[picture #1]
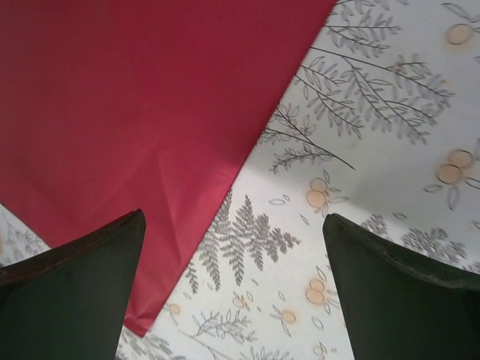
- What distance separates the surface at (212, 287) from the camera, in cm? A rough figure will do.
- about 21 cm
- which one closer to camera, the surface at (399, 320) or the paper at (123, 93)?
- the surface at (399, 320)
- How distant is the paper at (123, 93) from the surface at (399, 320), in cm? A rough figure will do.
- about 20 cm
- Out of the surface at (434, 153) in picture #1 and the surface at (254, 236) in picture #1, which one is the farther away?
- the surface at (254, 236) in picture #1
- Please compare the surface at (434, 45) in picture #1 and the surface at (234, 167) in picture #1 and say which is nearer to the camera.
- the surface at (434, 45) in picture #1
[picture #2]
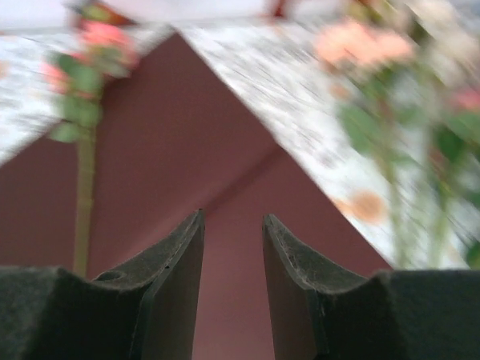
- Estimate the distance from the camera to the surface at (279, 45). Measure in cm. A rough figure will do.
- about 47 cm
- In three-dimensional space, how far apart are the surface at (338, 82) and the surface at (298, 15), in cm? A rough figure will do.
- about 13 cm
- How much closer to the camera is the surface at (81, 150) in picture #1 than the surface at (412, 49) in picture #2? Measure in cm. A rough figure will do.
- 16 cm
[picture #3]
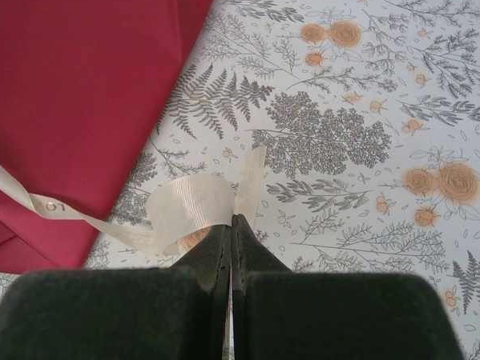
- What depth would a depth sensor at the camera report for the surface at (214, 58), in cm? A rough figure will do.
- about 39 cm
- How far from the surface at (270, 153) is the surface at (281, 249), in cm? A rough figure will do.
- about 10 cm
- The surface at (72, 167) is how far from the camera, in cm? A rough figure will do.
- about 31 cm
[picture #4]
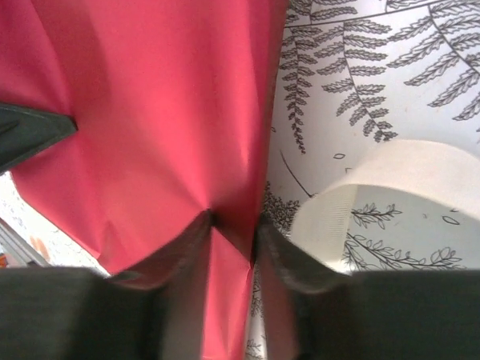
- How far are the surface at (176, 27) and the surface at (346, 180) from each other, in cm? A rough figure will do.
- about 10 cm
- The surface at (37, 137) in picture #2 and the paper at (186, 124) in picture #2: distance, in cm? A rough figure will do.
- about 25 cm
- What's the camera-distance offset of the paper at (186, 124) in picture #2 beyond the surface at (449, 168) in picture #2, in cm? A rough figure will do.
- about 8 cm
